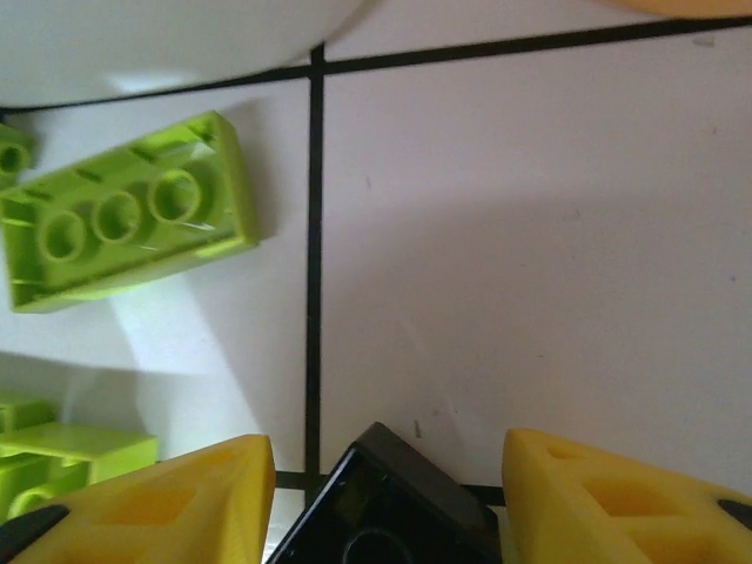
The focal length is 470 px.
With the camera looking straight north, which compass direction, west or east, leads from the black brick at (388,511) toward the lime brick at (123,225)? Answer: west
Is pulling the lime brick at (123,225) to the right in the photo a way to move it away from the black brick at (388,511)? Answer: no
